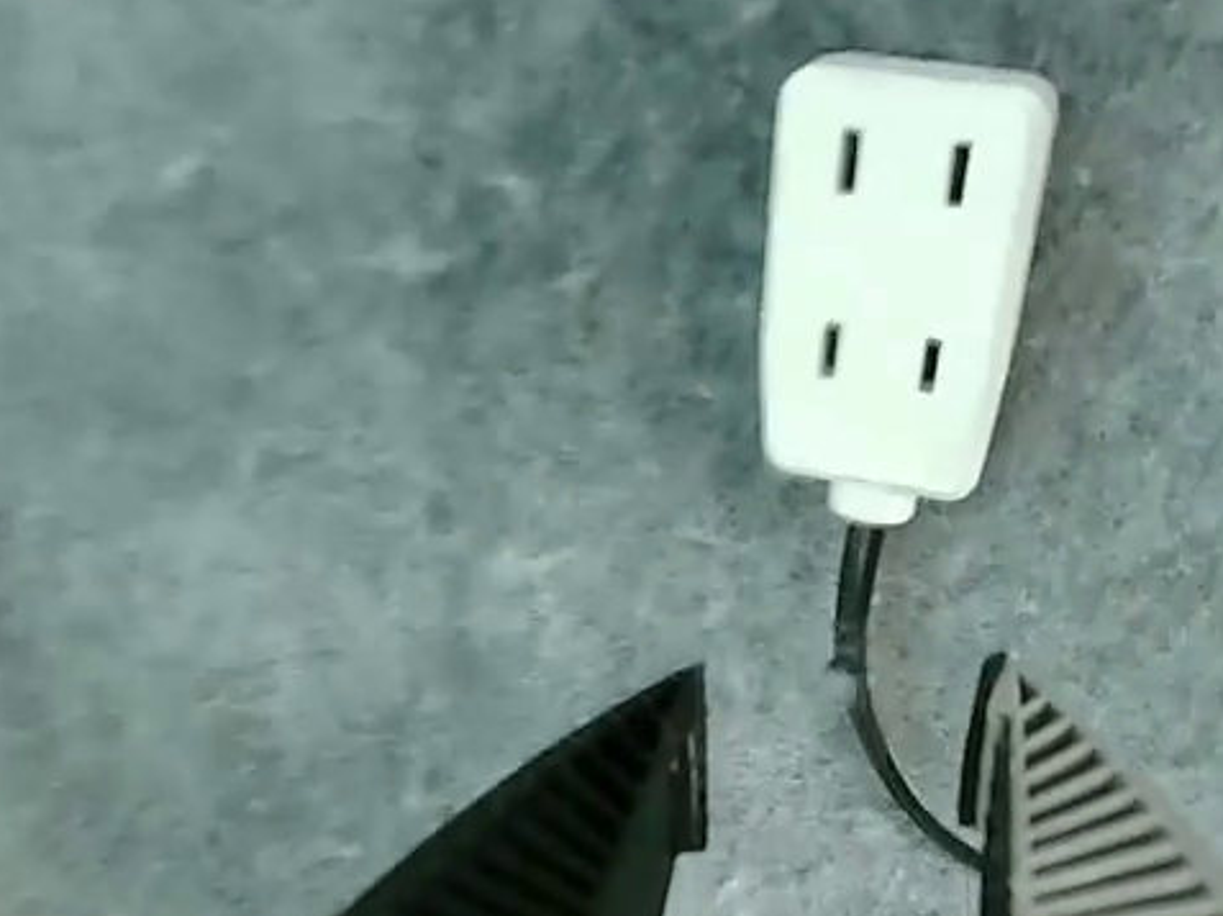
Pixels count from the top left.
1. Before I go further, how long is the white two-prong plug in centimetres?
5.6
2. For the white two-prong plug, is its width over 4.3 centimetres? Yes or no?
no
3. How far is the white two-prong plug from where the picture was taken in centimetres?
12.8
